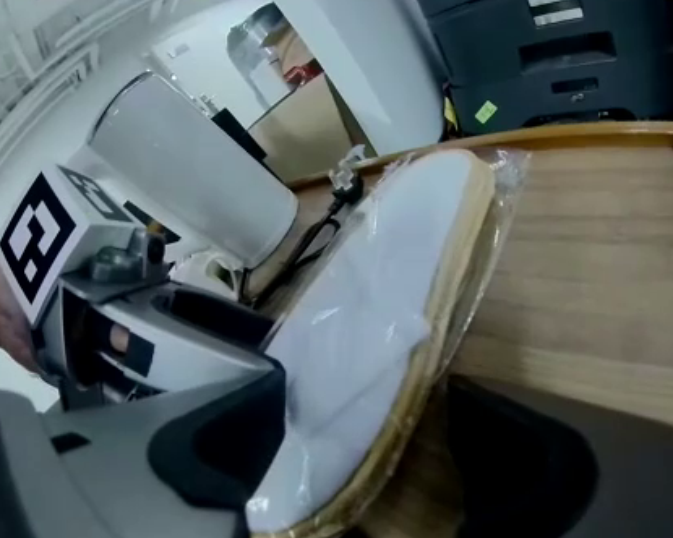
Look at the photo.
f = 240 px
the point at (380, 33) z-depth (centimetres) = 47.6
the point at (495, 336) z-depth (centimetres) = 10.3
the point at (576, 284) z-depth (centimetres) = 8.5
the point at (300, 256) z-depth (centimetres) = 25.4
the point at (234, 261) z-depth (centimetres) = 31.4
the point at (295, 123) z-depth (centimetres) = 67.5
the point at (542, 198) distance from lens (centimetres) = 11.6
